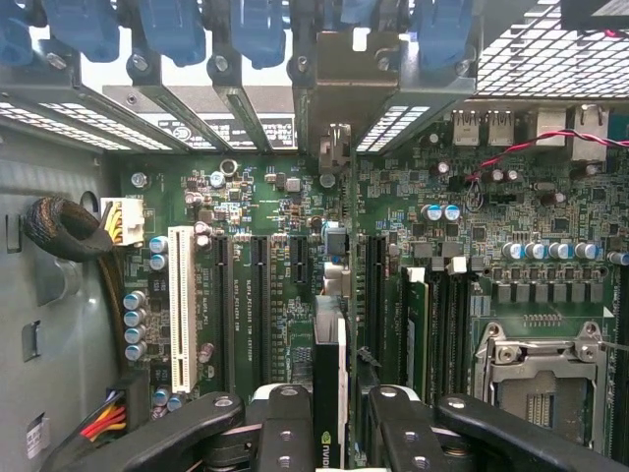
### Where along the depth axis is the point at x=593, y=371, counting from the camera? [centimetres]
21.3 centimeters

### Where along the depth axis is the green motherboard seen at x=275, y=196, counting from the camera? [centimetres]
20.7 centimeters

### Where along the depth axis is the gpu seen at x=329, y=392, counting from the camera? [centimetres]
12.4 centimeters

### Where along the depth axis is the processor socket seen at x=542, y=374, counting from the camera? [centimetres]
21.5 centimeters

### Where along the depth axis is the point at x=30, y=80, counting from the camera? [centimetres]
9.6 centimeters

### Where along the depth axis is the point at x=516, y=148, counting from the camera? [centimetres]
17.6 centimeters

### nearer the camera? the point at x=358, y=282 or the point at x=62, y=226
The point at x=62, y=226

### Need depth of the point at x=298, y=44 from the camera. [centimetres]
9.4 centimeters

